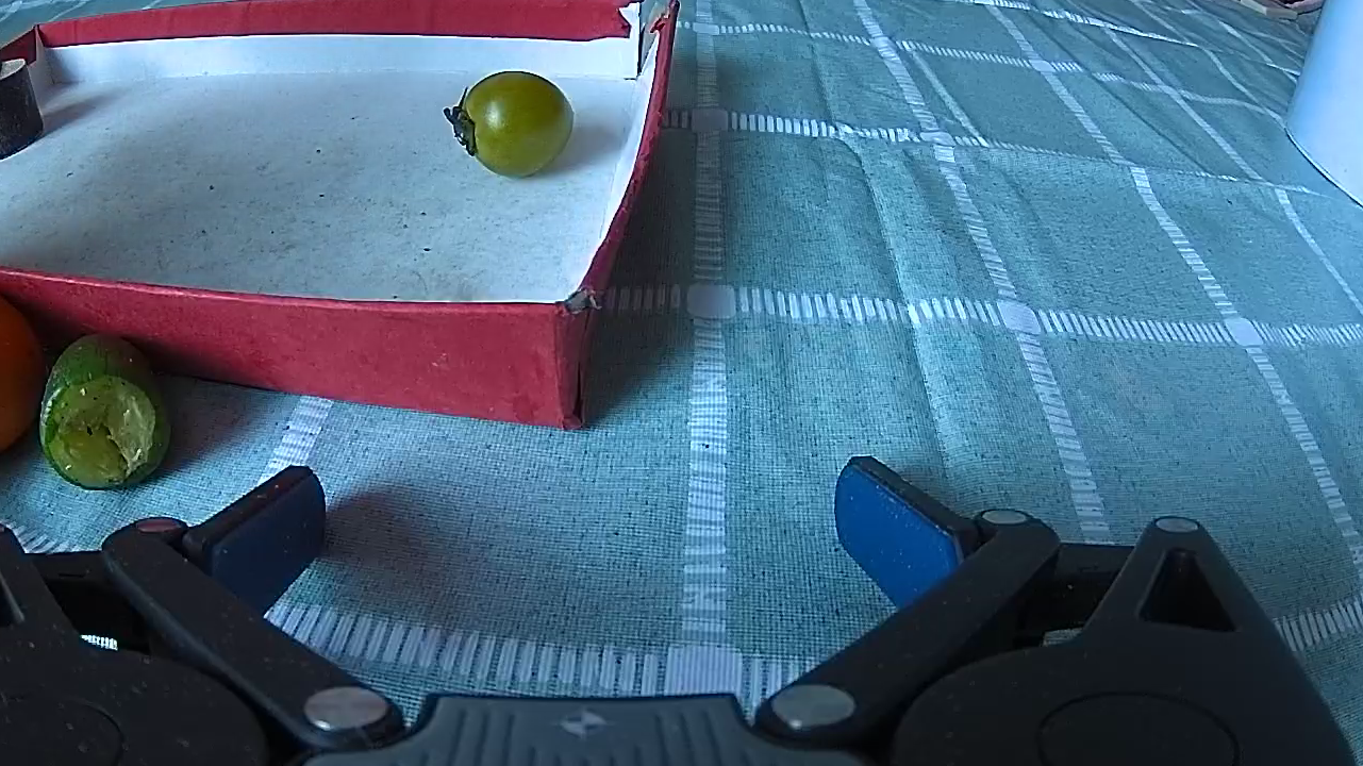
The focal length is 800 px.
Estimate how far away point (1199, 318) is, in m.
0.192
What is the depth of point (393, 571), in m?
0.140
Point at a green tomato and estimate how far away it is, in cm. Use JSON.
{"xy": [510, 119], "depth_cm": 22.8}
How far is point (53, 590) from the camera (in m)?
0.072
